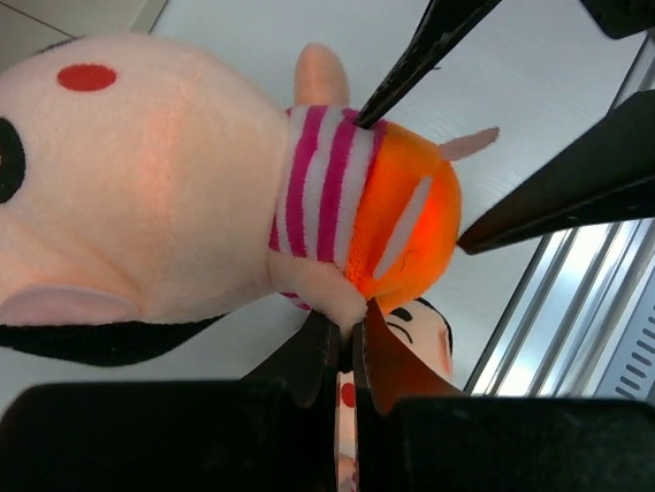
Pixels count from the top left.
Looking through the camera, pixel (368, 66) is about three hundred seventy-nine millimetres away.
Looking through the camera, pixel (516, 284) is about three hundred sixty-two millimetres away.
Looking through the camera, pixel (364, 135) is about one hundred thirty millimetres away.
